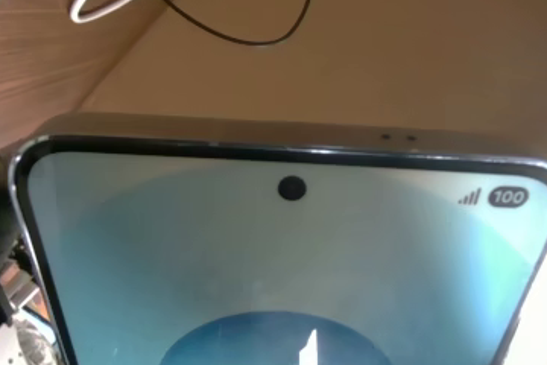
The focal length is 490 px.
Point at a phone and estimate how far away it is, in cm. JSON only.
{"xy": [286, 285], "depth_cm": 6.9}
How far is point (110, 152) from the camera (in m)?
0.06
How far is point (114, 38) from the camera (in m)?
0.72
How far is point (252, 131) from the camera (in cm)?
6.2
